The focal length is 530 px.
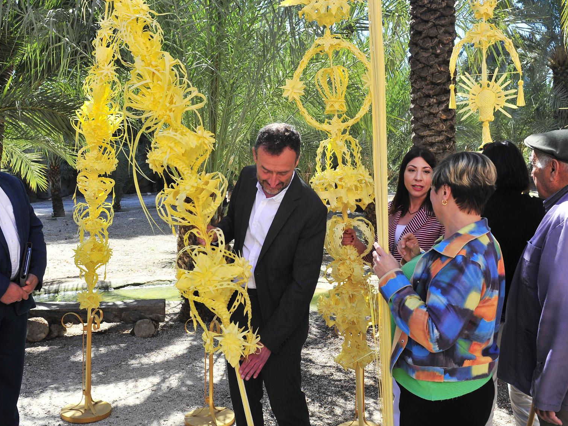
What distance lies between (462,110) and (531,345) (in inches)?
51.2

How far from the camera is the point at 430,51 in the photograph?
4.66m

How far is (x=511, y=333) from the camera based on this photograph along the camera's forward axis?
6.98 ft

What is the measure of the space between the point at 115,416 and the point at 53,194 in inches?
595

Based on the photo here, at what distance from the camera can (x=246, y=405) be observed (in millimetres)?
1908

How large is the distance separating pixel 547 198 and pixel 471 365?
0.78 m

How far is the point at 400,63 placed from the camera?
684 cm

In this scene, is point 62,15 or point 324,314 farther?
point 62,15

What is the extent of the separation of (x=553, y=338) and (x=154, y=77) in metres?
1.61

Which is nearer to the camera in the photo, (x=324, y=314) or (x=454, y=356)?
(x=454, y=356)

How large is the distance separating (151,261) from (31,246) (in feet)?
23.8

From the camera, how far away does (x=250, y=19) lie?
5.16 m

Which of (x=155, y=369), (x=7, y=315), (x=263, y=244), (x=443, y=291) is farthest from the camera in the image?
(x=155, y=369)

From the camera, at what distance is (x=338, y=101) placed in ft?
7.69

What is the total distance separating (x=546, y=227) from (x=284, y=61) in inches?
158

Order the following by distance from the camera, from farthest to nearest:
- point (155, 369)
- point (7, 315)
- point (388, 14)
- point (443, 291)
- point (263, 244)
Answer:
point (388, 14)
point (155, 369)
point (7, 315)
point (263, 244)
point (443, 291)

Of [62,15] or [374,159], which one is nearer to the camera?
[374,159]

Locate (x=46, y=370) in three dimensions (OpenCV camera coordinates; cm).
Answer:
(-208, 138, 473)

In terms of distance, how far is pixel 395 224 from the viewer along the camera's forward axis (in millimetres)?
3136

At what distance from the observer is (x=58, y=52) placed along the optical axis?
6122 millimetres

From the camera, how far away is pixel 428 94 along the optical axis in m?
4.72

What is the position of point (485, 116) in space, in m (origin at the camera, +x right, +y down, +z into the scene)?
(1.06, -0.51, 2.78)

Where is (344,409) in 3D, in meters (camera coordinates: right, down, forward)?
(0.45, 1.45, 3.98)
